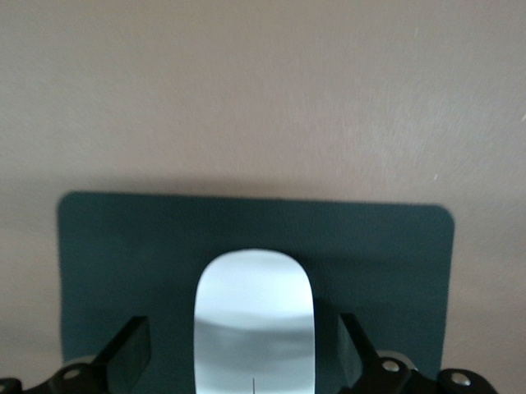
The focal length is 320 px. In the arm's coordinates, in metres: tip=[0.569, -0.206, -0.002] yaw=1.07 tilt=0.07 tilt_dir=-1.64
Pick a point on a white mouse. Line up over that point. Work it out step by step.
White mouse: pixel (253, 315)
Where the gripper would land: (245, 320)
Offset right in the image ≈ 0.005 m
Offset up in the image ≈ 0.009 m
Image right, in the arm's axes = (cos(yaw), sin(yaw)) = (cos(1.07), sin(1.07)) = (0.480, 0.877)
Image up, in the arm's axes = (-sin(yaw), cos(yaw)) = (-0.877, 0.480)
Move = offset right × image right + offset up × image up = 0.005 × (0.480, 0.877) + 0.009 × (-0.877, 0.480) = (-0.005, 0.009) m
Target = tip + move = (0.569, -0.206) + (-0.005, 0.009) = (0.564, -0.197) m
Distance to move = √((-0.005)² + 0.009²) = 0.010 m
Already lined up (within 0.02 m)? 0.010 < 0.02, so yes
